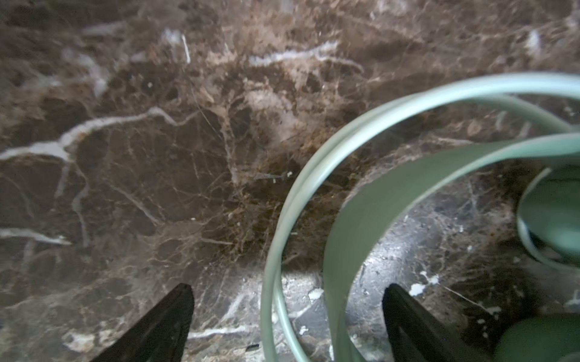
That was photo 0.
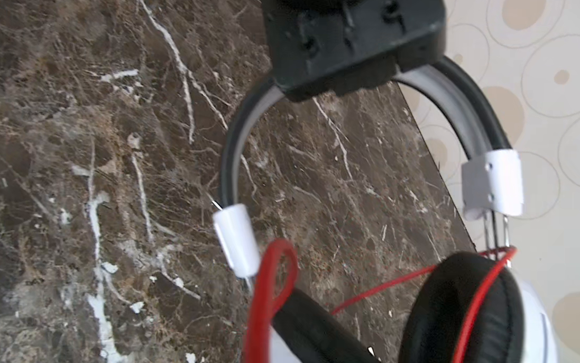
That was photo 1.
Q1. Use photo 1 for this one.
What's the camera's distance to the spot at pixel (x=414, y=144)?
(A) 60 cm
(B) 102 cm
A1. A

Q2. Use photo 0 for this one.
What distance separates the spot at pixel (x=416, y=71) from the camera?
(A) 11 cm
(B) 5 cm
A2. A

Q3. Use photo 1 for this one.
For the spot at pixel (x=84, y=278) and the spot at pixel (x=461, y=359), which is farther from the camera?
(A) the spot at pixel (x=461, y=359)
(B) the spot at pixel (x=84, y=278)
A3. B

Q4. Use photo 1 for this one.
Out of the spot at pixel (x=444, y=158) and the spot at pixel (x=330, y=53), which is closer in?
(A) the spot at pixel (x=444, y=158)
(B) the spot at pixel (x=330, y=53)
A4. B

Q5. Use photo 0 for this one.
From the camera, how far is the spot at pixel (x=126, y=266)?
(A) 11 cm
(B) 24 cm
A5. A

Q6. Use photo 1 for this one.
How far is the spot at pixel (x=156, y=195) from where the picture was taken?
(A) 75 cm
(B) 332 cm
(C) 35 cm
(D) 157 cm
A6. C

